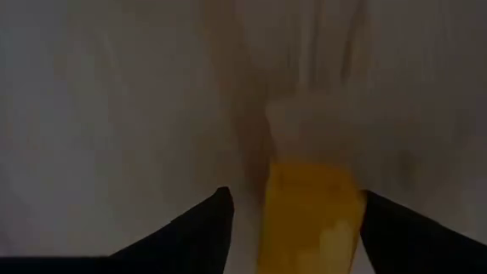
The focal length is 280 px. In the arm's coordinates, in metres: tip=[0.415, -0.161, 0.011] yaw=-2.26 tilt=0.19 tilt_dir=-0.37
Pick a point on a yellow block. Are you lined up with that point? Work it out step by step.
Yellow block: at (352, 212)
Spot straight below the gripper: (299, 203)
Gap right in the picture ≈ 0.016 m
Gap up in the picture ≈ 0.006 m (as if seen from straight overhead; perspective puts the point's pixel below the landing spot)
Picture right, in the arm's axes = (cos(yaw), sin(yaw)) = (cos(-2.26), sin(-2.26)) = (-0.636, -0.772)
Picture up, in the arm's axes = (-sin(yaw), cos(yaw)) = (0.772, -0.636)
Move = gap right * picture right + gap up * picture up = 0.016 * (-0.636, -0.772) + 0.006 * (0.772, -0.636) = (-0.006, -0.016) m
Goal = tip + move = (0.415, -0.161) + (-0.006, -0.016) = (0.409, -0.177) m
Length of the move = sqrt((-0.006)^2 + (-0.016)^2) = 0.017 m
Lined up (within 0.02 m)? 0.017 < 0.02, so yes
